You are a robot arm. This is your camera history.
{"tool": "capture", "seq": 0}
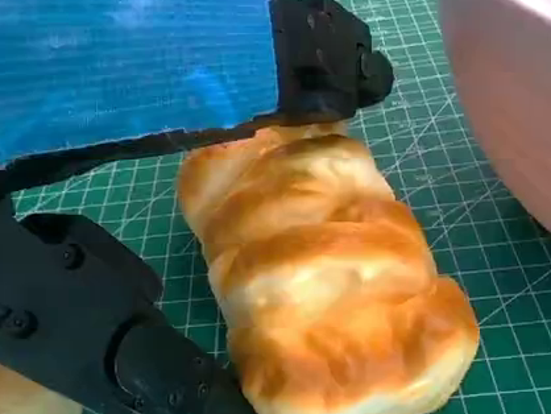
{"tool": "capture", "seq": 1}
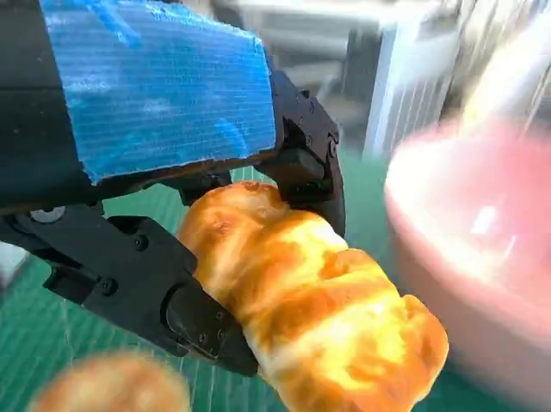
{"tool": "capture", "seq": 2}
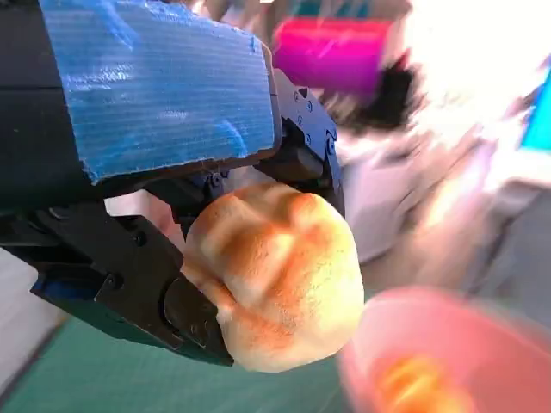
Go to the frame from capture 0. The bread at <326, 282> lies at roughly 10.7 cm from the camera.
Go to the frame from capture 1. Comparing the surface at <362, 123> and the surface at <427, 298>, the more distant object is the surface at <362, 123>.
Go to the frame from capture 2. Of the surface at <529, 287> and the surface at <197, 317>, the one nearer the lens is the surface at <197, 317>.
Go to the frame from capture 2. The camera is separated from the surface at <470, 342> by 32.3 cm.
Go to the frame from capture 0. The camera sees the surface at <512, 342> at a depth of 14.6 cm.
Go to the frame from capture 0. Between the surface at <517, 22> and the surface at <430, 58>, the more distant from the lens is the surface at <430, 58>.
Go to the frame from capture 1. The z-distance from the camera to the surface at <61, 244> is 6.6 cm.
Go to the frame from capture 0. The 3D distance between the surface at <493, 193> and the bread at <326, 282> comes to 10.5 cm.
